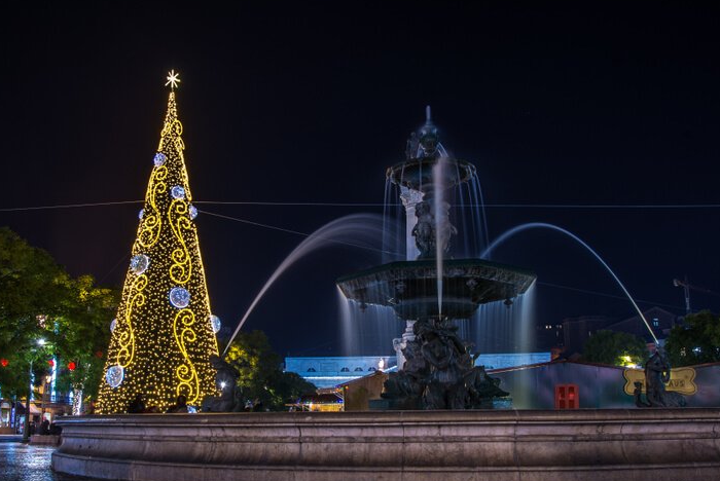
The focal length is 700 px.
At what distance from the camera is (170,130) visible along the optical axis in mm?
26336

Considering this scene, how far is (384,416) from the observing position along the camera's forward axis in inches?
337

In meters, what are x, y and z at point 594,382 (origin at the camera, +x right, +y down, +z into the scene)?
(9.74, 5.97, 29.73)

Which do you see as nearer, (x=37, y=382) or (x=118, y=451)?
(x=118, y=451)

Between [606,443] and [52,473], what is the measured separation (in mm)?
9658

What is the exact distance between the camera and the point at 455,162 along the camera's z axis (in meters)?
15.5

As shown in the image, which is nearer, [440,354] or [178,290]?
[440,354]

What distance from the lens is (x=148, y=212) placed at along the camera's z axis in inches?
1003

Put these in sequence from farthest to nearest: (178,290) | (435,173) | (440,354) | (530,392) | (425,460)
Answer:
1. (530,392)
2. (178,290)
3. (435,173)
4. (440,354)
5. (425,460)

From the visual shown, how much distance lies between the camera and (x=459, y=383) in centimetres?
1229

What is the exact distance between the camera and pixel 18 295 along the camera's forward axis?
80.0ft

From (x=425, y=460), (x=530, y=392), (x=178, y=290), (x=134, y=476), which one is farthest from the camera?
(x=530, y=392)

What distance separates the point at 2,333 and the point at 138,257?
20.7ft

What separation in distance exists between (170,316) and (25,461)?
29.2 feet

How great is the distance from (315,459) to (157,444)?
2.92m

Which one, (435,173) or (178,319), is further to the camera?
(178,319)

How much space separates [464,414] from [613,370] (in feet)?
77.6

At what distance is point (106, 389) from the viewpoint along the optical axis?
80.7 feet

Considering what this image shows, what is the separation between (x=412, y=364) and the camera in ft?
42.5

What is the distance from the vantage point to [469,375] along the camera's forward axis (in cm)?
1249

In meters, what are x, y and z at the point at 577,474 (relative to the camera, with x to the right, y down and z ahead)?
(2.60, 2.80, 8.45)

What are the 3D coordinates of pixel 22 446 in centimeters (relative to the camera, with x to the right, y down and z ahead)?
(-1404, 856, 2813)

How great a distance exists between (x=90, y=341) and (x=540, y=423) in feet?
91.6
